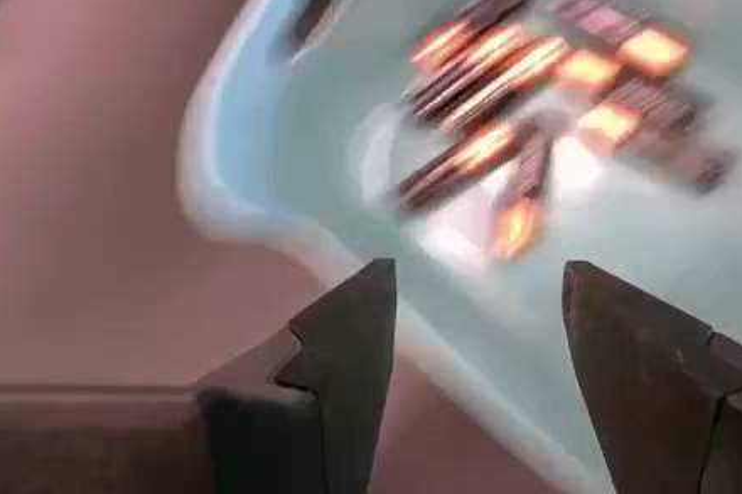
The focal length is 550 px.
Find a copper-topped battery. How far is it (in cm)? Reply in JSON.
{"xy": [623, 29], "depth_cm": 19.5}
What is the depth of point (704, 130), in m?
0.192
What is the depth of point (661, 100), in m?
0.193
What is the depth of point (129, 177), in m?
0.267
